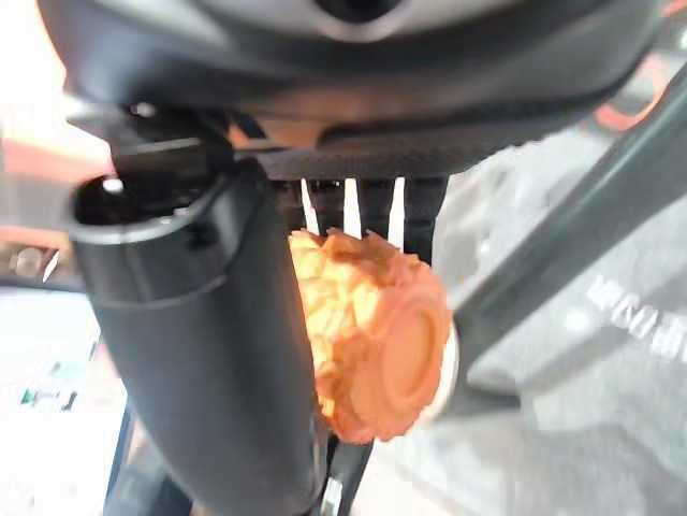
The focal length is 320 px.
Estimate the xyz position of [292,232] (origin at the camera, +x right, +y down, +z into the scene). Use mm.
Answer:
(-20, -14, 133)

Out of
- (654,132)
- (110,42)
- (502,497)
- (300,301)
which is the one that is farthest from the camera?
(502,497)

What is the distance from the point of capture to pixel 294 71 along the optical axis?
0.045m

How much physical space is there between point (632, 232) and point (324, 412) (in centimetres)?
30.1

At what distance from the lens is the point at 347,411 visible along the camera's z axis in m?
0.099

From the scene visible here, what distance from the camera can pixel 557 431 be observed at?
29.6cm

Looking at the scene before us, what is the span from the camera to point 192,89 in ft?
0.149

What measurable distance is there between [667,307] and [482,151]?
0.931 feet

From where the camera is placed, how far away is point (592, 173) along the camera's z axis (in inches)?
11.10

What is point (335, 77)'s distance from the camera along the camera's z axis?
0.149 feet

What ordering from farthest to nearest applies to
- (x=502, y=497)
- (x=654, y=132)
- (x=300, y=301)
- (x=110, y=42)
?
(x=502, y=497)
(x=654, y=132)
(x=300, y=301)
(x=110, y=42)

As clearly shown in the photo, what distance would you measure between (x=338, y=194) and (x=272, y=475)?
91 mm

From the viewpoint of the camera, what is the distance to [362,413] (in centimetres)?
10.0

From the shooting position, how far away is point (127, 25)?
0.038 metres

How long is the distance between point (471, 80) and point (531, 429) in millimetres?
367

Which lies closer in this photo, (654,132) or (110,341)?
(110,341)

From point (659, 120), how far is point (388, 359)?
30.2cm

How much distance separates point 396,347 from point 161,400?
7.3 cm

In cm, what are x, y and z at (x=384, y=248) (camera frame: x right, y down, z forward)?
(1.6, -0.7, 12.3)

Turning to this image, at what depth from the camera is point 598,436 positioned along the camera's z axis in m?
0.267

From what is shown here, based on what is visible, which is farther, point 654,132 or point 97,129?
point 654,132

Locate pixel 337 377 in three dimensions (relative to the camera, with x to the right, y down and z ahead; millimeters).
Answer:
(-1, 34, 99)

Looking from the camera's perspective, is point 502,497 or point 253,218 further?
point 502,497
